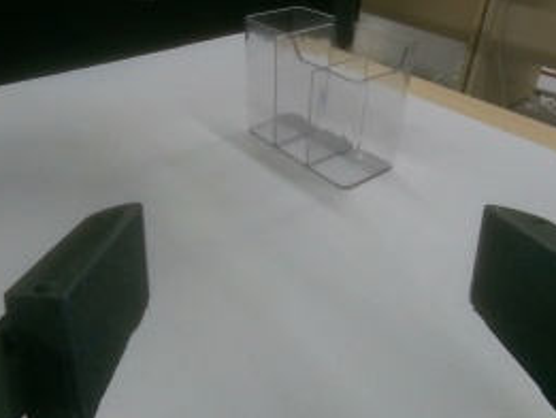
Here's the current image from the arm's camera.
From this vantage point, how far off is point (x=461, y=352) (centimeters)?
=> 24.3 centimeters
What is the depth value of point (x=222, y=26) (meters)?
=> 0.850 meters
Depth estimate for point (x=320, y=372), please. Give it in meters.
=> 0.231 meters
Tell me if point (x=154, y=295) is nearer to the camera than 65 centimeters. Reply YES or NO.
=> YES
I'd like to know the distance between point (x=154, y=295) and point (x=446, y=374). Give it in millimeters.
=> 162 millimeters
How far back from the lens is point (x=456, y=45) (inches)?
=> 67.1 inches
